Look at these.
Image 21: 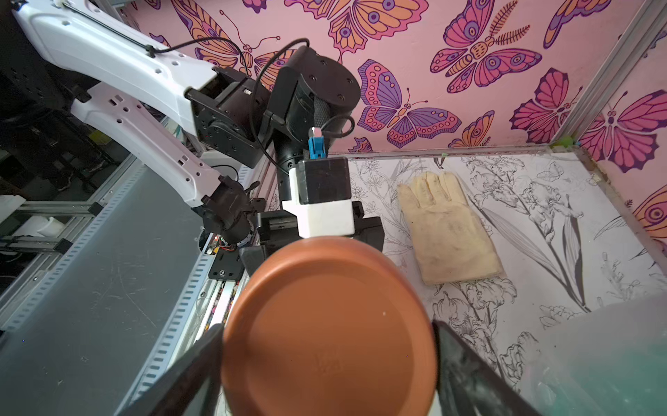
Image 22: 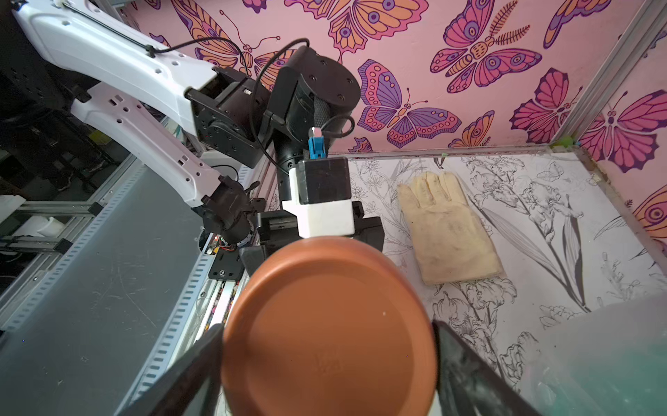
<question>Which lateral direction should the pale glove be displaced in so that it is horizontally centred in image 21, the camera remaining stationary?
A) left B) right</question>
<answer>A</answer>
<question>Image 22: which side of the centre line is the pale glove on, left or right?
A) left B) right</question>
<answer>B</answer>
